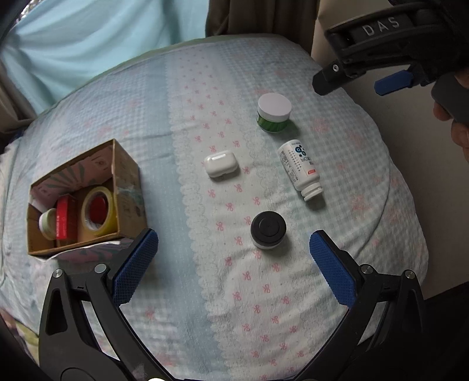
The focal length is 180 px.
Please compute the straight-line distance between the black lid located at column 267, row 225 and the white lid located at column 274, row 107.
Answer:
Straight line: 22.1 cm.
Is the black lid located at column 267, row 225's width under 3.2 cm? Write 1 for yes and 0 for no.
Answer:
0
